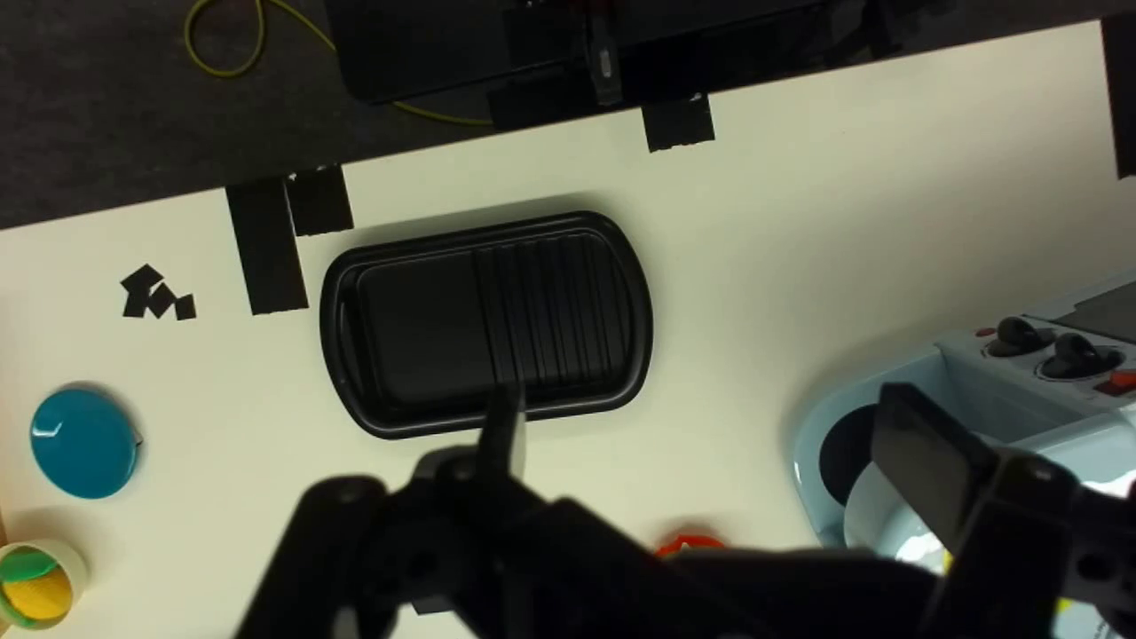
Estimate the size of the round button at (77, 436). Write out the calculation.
True size ~ 10.4 cm
Edge pixels: (43, 402), (124, 483)
Size in pixels = sqrt((124 - 43)**2 + (483 - 402)**2) = 115 px
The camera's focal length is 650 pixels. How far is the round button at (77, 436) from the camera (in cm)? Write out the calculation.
Distance from the camera = focal length * true size / size in pixels = 650 * 10.4 / 115 = 58.8 cm
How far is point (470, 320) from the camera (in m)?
0.538
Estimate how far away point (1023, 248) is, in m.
0.490
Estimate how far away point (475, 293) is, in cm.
53.4
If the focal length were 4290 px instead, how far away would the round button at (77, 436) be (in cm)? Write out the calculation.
Distance from the camera = focal length * true size / size in pixels = 4290 * 10.4 / 115 = 388.0 cm
